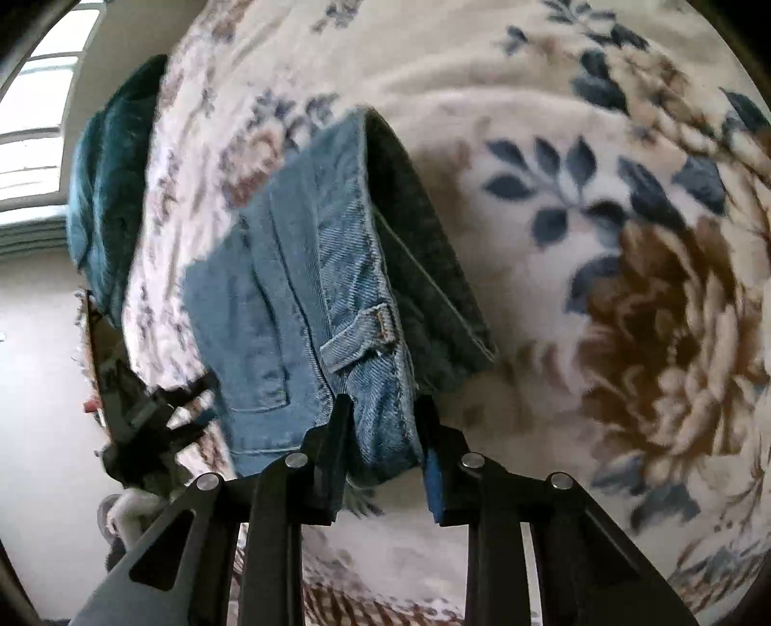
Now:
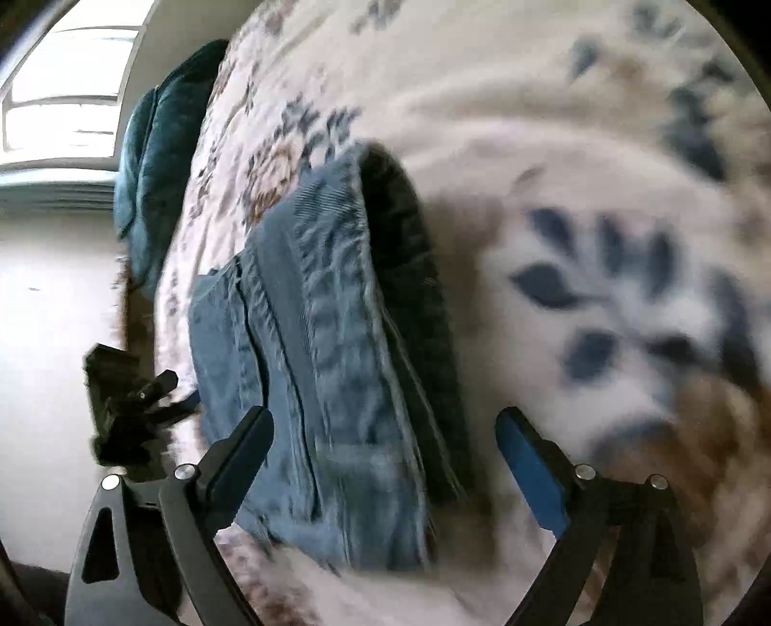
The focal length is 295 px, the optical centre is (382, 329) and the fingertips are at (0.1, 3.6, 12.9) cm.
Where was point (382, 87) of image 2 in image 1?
[355, 74]
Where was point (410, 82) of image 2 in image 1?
[379, 69]
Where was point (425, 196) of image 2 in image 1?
[408, 147]
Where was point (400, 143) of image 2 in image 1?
[384, 110]
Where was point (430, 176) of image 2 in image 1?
[410, 133]
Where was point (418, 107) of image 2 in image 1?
[391, 86]
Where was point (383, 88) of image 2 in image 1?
[356, 75]
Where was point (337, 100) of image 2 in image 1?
[312, 89]
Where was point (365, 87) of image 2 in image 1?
[339, 76]
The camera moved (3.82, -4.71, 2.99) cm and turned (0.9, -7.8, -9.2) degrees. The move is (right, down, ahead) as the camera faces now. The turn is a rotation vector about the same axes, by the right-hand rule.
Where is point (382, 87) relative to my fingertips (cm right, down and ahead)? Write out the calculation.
In image 1: (355, 74)
Lens distortion: too large to triangulate
Depth by eye ≈ 15.8 cm
Right of the camera ≈ 0.0 cm
Down from the camera ≈ -17.3 cm
Offset = (right, down, depth) - fingertips = (0.0, -17.3, 15.8) - (0.1, 3.6, 12.9) = (-0.1, -20.9, 2.9) cm
Between the fingers? no
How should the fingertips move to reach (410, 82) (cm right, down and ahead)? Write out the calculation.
In image 1: (379, 69)
Lens distortion: too large to triangulate
Depth by eye ≈ 14.0 cm
Right of the camera ≈ 1.8 cm
Down from the camera ≈ -15.9 cm
Offset = (right, down, depth) - fingertips = (1.8, -15.9, 14.0) - (0.1, 3.6, 12.9) = (1.7, -19.5, 1.1) cm
Between the fingers? no
